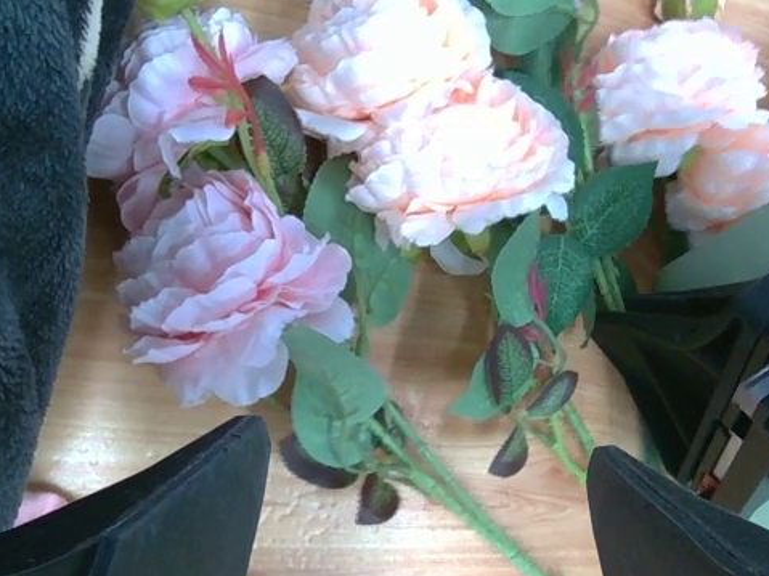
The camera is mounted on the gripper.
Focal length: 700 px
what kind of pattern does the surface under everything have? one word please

woodgrain

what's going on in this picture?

pink and peach flowers with green stems and leaves are lying on a wooden surface, with dark gripper fingers at the bottom and a dark fuzzy fabric on the left.

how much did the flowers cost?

i can't tell the price from a photo.

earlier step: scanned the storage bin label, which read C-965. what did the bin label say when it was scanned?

it said C-965

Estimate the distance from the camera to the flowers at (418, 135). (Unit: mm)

214

